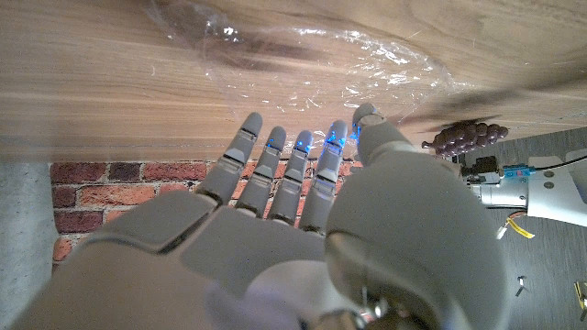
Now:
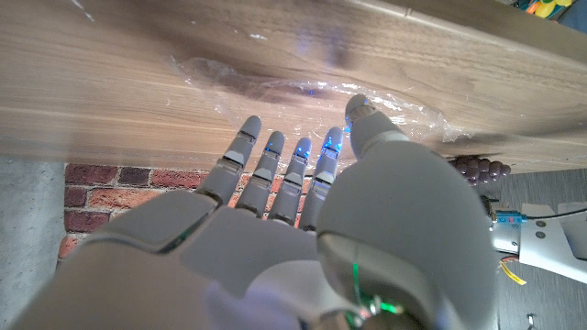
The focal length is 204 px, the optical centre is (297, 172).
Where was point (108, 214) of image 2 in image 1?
[101, 211]
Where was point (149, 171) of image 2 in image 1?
[140, 165]
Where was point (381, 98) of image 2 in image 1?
[384, 48]
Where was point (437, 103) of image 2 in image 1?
[441, 52]
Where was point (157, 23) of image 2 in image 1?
out of view
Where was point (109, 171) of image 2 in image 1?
[97, 168]
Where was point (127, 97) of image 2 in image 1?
[107, 67]
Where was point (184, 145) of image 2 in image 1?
[175, 129]
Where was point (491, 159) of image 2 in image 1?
[488, 122]
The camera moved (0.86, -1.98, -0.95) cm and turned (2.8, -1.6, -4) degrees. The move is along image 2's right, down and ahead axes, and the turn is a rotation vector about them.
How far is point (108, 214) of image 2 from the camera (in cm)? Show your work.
Match in image 1: (101, 211)
Lens distortion: small
Without the rotation = (101, 211) rotated by (-2.8, 1.6, 4) degrees = (108, 207)
Disparity in y = 207 - 214 = -7 px, too small to triangulate
Estimated depth ≈ 65.1 cm
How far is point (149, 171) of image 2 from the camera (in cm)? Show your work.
Match in image 1: (140, 165)
Lens distortion: small
Without the rotation = (140, 165) rotated by (-2.8, 1.6, 4) degrees = (150, 165)
Disparity in y = 165 - 171 = -6 px, too small to triangulate
Estimated depth ≈ 69.5 cm
